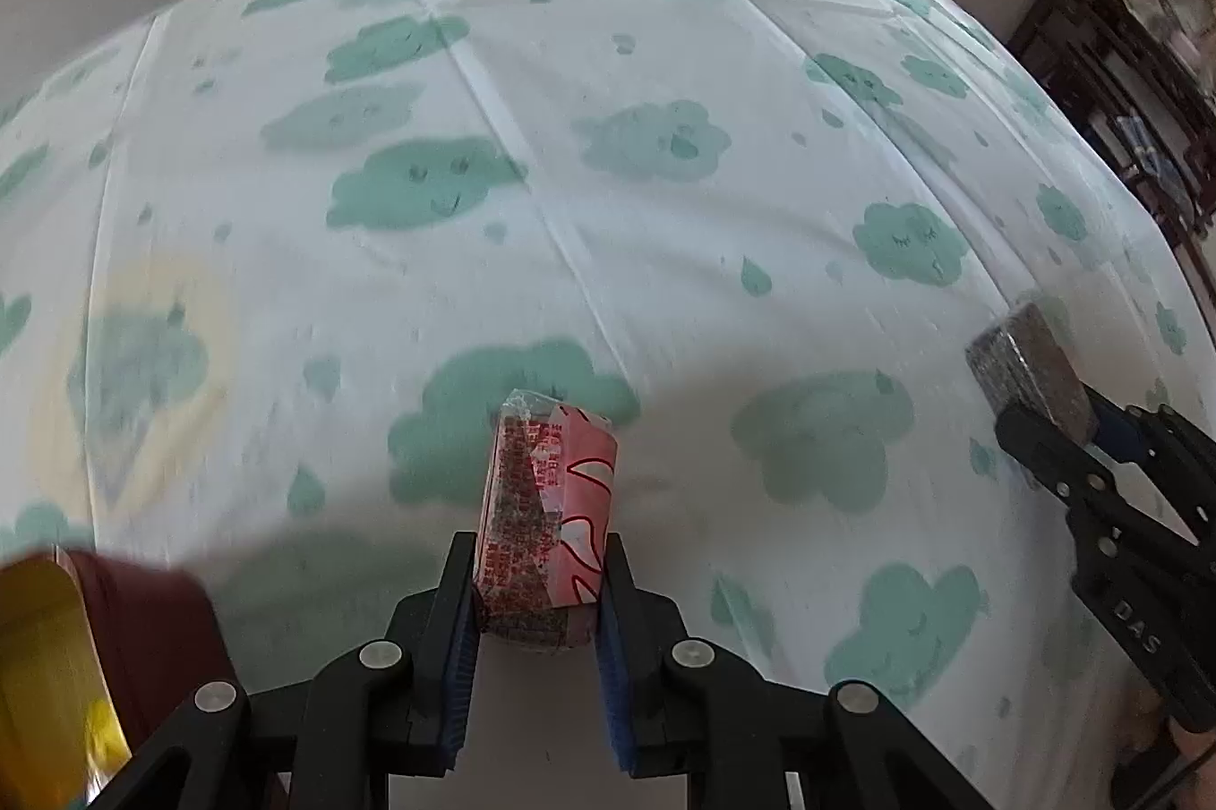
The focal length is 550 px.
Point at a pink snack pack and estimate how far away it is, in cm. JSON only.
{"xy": [547, 518], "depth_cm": 9.9}
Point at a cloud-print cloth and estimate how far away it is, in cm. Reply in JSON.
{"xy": [632, 71], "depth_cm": 20.5}
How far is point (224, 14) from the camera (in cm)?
22.9
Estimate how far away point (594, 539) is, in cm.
9.9
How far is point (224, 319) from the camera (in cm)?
15.3
